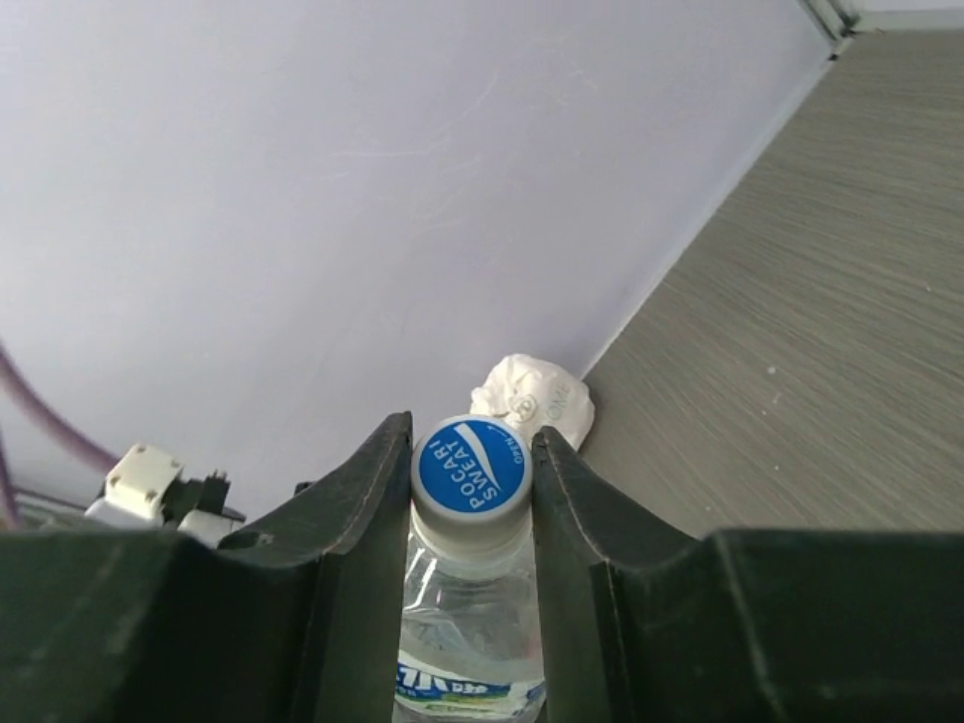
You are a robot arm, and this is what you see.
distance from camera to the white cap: 13.1 cm.
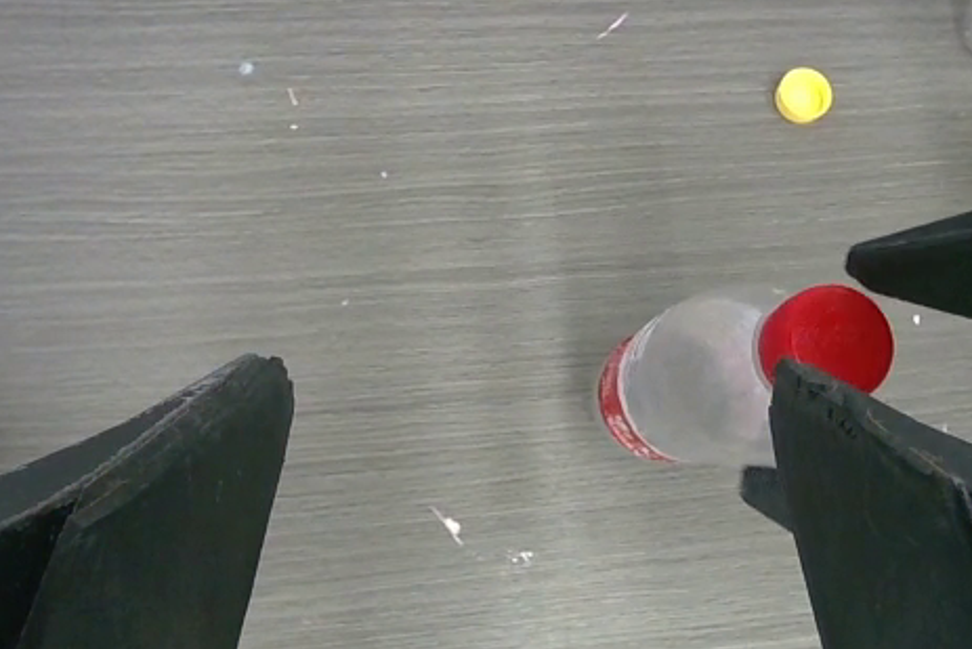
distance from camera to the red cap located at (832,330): 21.0 cm.
